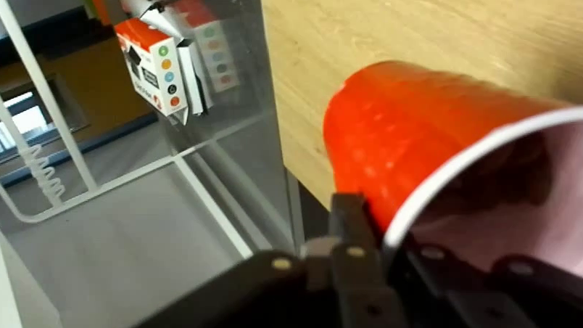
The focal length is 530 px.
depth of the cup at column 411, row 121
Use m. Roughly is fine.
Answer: ~0.16 metres
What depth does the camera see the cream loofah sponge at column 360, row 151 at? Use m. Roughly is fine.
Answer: The camera can't see the cream loofah sponge from here.
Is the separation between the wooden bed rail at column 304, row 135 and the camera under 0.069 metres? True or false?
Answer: The camera can't see the wooden bed rail from here.
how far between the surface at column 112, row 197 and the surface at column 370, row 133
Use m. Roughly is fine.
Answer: ~1.60 metres
